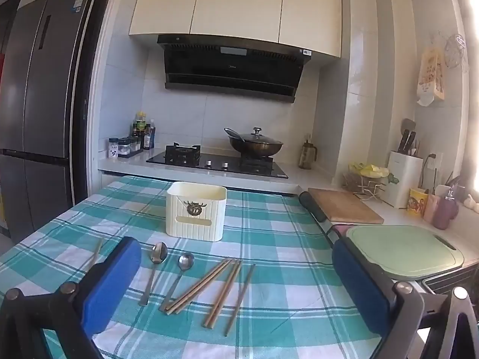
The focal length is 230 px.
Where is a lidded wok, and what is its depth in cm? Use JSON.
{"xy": [254, 143], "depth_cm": 123.0}
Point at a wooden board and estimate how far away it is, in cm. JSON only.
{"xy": [346, 206], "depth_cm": 78.7}
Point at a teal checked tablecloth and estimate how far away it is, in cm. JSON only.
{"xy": [277, 247], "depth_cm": 62.3}
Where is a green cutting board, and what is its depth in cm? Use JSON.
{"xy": [406, 252], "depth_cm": 46.2}
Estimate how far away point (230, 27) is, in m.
1.11
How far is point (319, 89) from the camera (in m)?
1.51
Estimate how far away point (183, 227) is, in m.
0.61
